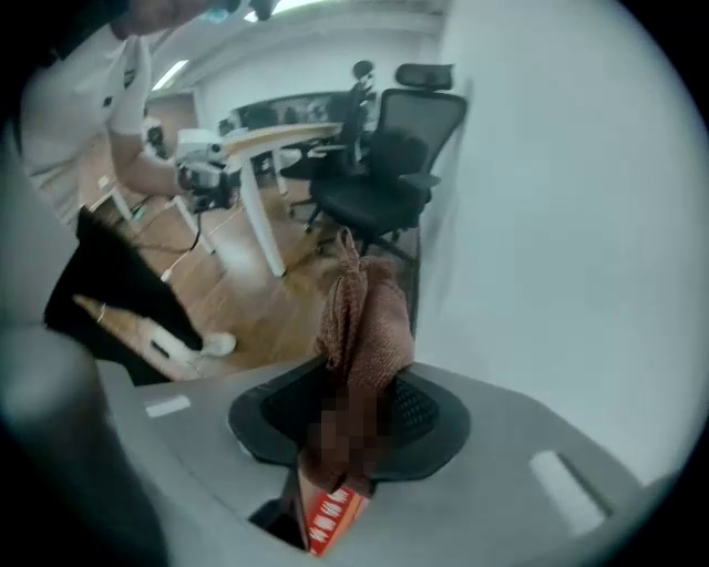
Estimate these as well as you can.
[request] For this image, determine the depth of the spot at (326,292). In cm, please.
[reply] The depth is 80.5cm.
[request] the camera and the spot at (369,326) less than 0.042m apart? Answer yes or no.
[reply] no
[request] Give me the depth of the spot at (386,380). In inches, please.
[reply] Roughly 3.1in.
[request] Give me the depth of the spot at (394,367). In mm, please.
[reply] About 80mm from the camera.
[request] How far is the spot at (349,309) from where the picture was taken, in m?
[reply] Depth: 0.094m.
